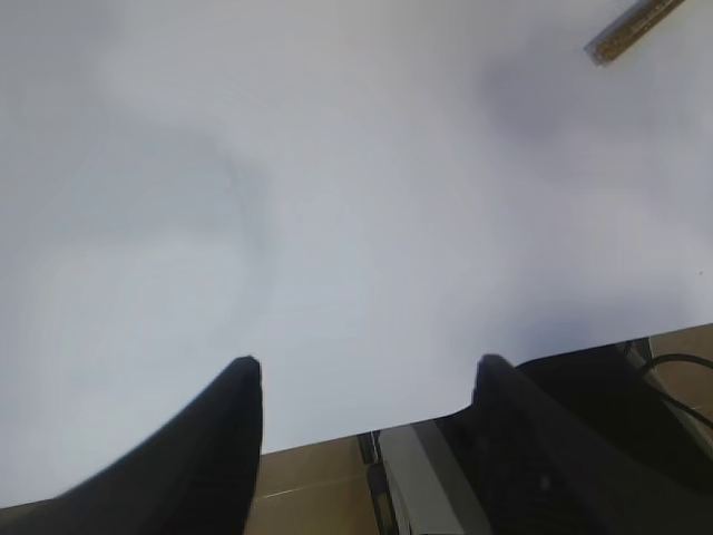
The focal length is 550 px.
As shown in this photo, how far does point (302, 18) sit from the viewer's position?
0.326 metres

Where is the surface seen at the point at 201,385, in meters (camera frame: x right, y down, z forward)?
(-0.096, 0.083, 0.339)

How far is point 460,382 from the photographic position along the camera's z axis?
0.348 m

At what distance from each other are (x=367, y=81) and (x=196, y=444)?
28.2 centimetres

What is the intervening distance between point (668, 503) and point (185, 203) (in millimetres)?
304

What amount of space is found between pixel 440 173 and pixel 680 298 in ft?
0.569

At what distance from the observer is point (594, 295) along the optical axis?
0.349 metres

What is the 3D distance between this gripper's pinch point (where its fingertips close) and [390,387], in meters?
0.233

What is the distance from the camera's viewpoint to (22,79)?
31.9cm

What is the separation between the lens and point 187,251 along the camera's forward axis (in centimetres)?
33.2

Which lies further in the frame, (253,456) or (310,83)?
(310,83)

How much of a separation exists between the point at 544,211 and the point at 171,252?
23.1 centimetres

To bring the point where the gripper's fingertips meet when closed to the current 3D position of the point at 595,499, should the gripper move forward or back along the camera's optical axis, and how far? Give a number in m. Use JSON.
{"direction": "back", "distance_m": 0.052}

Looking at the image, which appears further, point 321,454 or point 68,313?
point 321,454

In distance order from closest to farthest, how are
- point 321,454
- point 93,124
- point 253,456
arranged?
point 253,456 → point 93,124 → point 321,454

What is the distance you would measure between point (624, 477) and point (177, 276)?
0.297m

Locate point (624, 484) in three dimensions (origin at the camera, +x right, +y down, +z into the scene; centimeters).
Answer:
(3.5, 3.0, 7.2)

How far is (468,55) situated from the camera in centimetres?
33.3

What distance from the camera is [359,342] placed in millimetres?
343

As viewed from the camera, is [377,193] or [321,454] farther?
[321,454]

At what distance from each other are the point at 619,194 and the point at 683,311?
87mm

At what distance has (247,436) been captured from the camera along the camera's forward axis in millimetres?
106

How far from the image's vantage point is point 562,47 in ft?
1.102

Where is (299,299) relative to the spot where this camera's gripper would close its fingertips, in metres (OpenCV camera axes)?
(-0.038, -0.001, 0.218)

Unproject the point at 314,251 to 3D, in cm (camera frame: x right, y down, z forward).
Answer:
(-2.6, 0.1, 33.7)

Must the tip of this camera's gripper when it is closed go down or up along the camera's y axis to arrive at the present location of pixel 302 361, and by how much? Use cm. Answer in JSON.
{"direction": "down", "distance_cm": 3.8}

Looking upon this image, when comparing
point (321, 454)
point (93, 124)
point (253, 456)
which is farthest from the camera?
point (321, 454)
